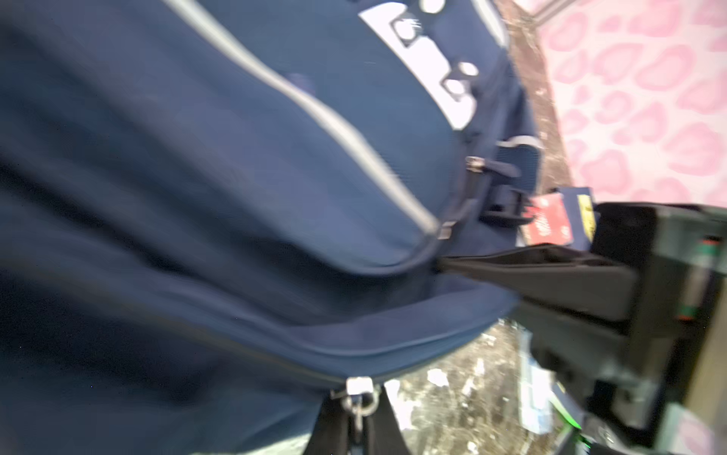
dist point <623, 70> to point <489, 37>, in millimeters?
approx. 541 millimeters
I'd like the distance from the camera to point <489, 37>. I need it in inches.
approx. 9.1 inches
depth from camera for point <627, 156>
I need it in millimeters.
approx. 529 millimeters
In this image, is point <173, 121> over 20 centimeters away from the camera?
no
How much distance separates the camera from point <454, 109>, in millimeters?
approx. 195 millimeters
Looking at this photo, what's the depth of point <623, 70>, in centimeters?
approx. 52.3 centimeters
